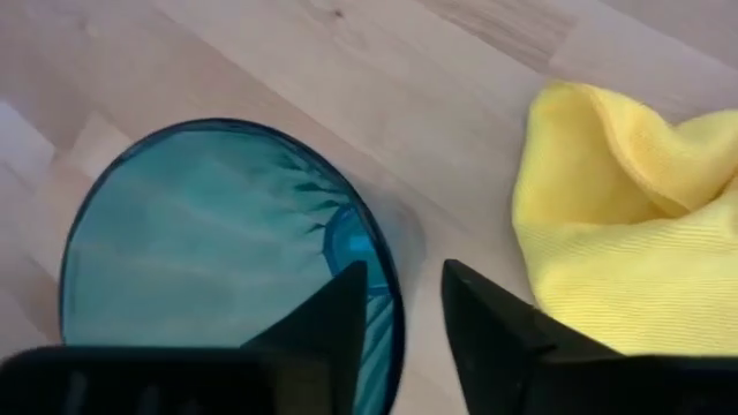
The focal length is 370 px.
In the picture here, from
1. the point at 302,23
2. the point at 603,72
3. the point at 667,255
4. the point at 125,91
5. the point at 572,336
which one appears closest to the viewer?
the point at 572,336

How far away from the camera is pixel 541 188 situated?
0.20 meters

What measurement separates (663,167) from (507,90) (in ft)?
0.29

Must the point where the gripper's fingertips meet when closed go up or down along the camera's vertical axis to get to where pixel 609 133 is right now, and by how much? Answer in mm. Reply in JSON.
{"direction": "up", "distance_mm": 58}

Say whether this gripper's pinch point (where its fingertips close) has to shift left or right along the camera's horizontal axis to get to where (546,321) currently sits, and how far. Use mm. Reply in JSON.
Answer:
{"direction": "right", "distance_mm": 22}

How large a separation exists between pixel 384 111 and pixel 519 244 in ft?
0.38

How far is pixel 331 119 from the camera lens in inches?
9.71

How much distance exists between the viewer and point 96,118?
0.997ft

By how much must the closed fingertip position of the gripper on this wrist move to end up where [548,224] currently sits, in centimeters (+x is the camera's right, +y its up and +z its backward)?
(8.2, 1.2, -8.6)

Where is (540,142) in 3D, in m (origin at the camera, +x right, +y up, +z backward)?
(0.092, 0.038, -0.204)

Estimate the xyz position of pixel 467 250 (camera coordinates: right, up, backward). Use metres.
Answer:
(0.057, -0.024, -0.224)

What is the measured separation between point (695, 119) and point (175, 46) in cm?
33.7

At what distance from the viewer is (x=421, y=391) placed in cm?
23.2

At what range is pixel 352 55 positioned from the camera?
0.797 ft

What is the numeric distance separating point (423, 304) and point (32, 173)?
1.164 ft

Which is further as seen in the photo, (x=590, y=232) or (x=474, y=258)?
(x=474, y=258)

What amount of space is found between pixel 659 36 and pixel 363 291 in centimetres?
22.2

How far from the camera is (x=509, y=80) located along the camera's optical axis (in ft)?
0.71

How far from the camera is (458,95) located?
8.84 inches

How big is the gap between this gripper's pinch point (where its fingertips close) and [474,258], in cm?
12.4

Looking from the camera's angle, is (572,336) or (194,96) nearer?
(572,336)

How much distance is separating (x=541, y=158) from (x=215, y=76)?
230 mm

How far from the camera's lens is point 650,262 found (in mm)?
168

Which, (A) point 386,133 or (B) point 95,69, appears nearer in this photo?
(A) point 386,133

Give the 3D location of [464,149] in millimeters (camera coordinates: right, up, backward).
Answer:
(55, 37, -224)

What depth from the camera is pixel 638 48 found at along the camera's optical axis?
201mm

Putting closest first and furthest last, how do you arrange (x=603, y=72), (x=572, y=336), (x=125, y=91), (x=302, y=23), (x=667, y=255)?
1. (x=572, y=336)
2. (x=667, y=255)
3. (x=603, y=72)
4. (x=302, y=23)
5. (x=125, y=91)
